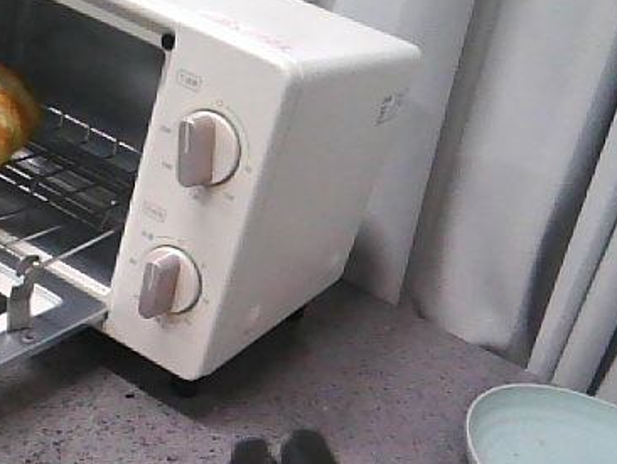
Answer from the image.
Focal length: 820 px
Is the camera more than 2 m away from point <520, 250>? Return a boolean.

False

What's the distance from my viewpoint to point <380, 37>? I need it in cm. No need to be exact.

The depth is 53 cm.

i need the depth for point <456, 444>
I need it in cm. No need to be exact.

Roughly 52 cm.

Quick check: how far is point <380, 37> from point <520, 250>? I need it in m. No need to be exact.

Roughly 0.23 m.

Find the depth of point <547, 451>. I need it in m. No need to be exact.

About 0.54 m.

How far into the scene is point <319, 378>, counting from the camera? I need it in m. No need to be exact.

It's about 0.54 m away.

